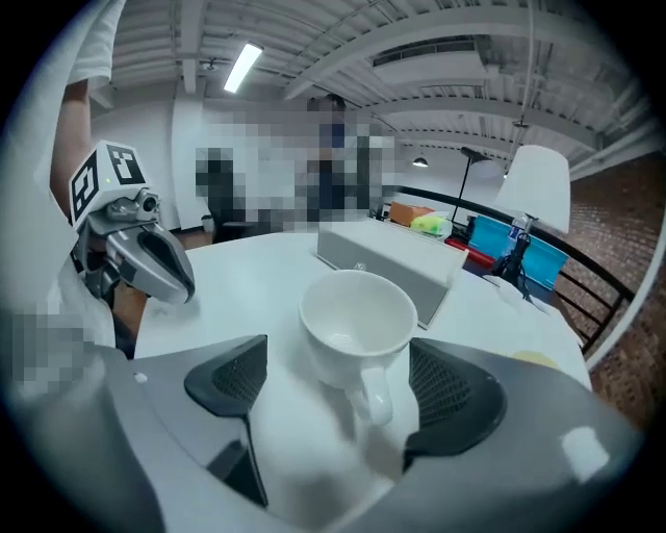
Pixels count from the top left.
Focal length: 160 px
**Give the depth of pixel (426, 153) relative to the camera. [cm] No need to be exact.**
445 cm

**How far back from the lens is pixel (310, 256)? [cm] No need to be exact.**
33 cm

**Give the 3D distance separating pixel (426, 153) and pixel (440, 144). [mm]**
684 mm

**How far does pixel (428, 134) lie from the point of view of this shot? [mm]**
3667 mm

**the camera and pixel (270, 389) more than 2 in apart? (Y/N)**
Y

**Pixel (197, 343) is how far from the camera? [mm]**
129 mm

